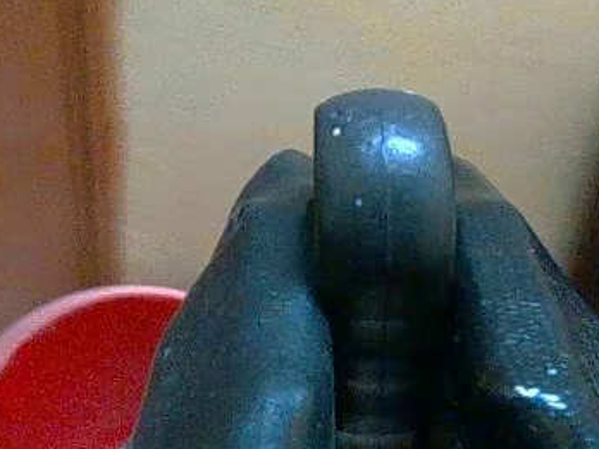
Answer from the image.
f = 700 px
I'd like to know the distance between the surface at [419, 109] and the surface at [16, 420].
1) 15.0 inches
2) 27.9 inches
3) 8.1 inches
2
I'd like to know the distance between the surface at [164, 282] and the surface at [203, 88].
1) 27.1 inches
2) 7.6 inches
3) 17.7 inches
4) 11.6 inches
4
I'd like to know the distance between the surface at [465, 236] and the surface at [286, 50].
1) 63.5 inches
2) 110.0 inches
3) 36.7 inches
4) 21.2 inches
4
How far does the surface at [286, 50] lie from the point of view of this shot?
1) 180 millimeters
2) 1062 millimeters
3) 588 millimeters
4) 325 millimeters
3
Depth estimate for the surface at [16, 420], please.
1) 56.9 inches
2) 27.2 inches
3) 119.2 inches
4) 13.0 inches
2
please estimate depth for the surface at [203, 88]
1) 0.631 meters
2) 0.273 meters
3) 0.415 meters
1
